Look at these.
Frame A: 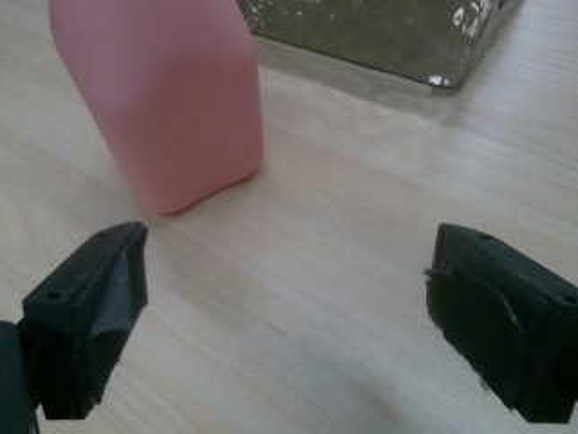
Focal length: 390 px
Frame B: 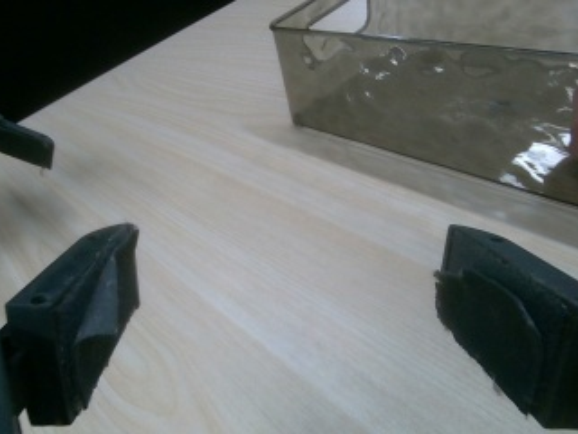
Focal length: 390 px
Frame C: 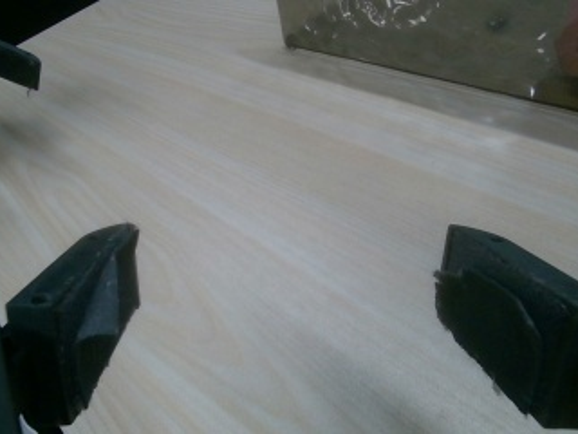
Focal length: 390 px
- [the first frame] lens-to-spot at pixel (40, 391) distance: 63 mm
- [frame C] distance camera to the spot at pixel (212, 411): 141 mm
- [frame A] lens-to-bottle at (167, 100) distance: 135 mm
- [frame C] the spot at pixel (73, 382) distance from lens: 65 mm
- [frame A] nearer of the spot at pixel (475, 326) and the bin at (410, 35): the spot at pixel (475, 326)
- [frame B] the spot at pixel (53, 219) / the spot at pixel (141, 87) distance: 207 mm
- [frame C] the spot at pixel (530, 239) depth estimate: 170 mm
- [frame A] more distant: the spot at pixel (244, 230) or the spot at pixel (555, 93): the spot at pixel (555, 93)
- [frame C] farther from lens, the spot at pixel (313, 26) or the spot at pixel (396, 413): the spot at pixel (313, 26)
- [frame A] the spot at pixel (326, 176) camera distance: 196 mm
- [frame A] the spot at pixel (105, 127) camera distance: 140 mm
